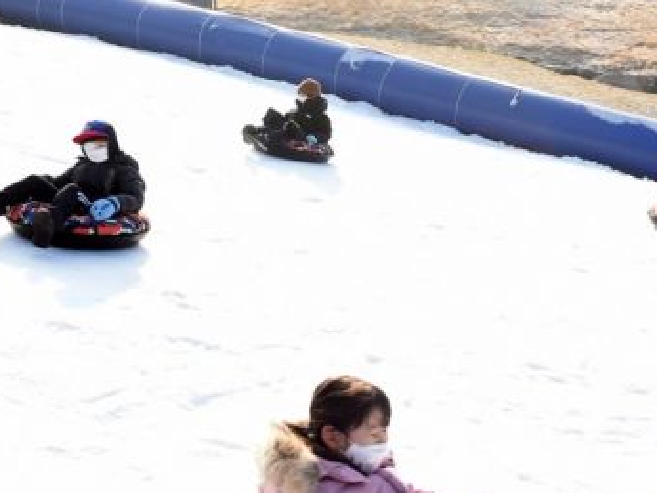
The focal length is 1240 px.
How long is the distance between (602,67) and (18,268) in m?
15.9

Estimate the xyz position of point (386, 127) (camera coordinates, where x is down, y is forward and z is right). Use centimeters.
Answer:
(-156, 1630, 76)

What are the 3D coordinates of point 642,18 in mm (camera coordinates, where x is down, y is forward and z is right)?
(-4780, 25607, 6547)

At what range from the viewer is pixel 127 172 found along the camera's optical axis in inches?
374

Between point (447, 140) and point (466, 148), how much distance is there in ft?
1.67

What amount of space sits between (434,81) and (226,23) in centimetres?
362

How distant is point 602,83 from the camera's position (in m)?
22.2

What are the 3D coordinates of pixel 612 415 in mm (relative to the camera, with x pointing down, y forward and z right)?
(1037, 7473, 1734)

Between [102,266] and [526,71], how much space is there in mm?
14130

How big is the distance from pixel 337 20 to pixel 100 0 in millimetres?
6942

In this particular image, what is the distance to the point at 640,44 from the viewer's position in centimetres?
2392

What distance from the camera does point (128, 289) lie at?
28.6ft

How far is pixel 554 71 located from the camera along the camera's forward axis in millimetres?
22606

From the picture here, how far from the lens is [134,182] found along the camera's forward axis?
374 inches

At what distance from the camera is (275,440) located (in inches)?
171

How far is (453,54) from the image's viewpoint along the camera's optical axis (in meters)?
22.8

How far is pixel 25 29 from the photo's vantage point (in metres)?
19.7
